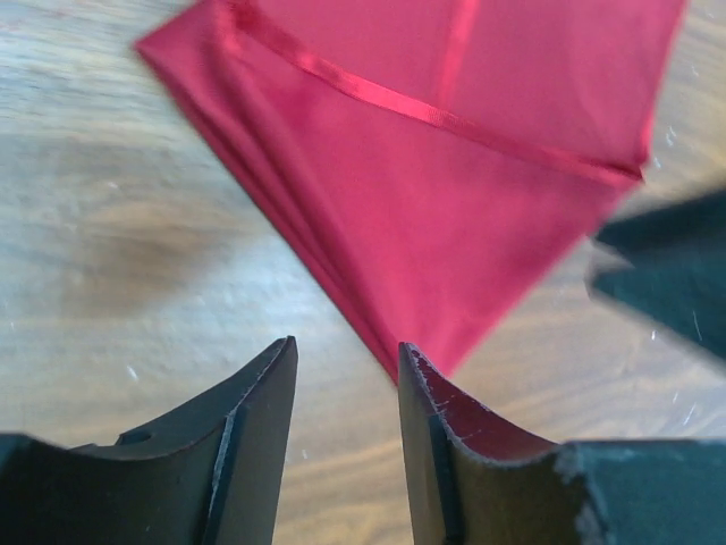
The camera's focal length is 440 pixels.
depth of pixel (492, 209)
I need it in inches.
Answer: I'd estimate 10.4 inches.
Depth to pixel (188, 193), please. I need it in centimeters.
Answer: That's 18.0 centimeters.
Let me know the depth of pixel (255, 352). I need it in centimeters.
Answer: The camera is 21.5 centimeters from pixel (255, 352).
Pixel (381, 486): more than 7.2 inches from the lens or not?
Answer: yes
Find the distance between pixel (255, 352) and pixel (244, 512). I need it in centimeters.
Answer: 13.4 centimeters
